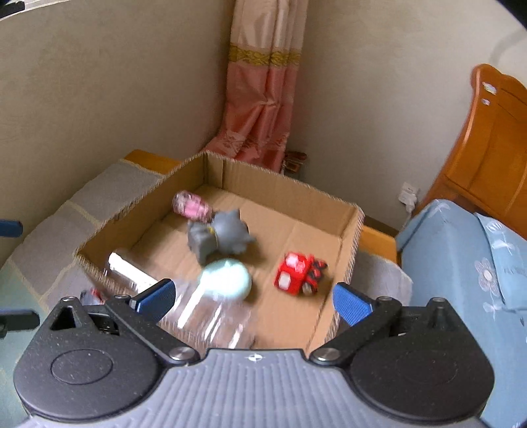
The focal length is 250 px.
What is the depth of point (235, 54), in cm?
63.4
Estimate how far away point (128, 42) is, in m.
0.352
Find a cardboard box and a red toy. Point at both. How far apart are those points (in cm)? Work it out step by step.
Cardboard box: pixel (288, 216), depth ≈ 37.4 cm
Red toy: pixel (299, 271), depth ≈ 25.8 cm
Difference in the image plane ≈ 6.4 cm
Depth difference = 37.4 - 25.8 = 11.6 cm
Distance = sqrt(difference in the image plane^2 + depth difference^2) = sqrt(6.4^2 + 11.6^2) = 13.2 cm
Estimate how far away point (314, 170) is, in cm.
117.8
